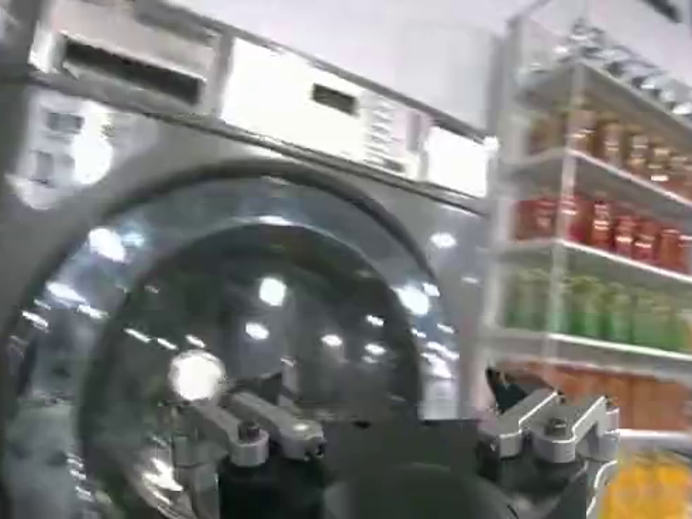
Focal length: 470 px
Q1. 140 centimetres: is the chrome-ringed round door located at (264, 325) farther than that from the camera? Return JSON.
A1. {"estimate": false}

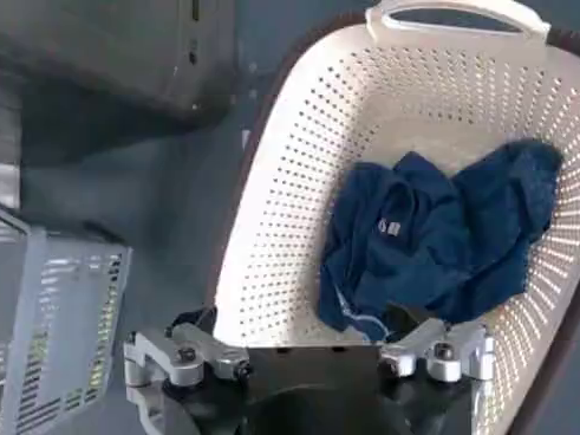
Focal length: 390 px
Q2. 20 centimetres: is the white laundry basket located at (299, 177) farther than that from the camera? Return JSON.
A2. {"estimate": true}

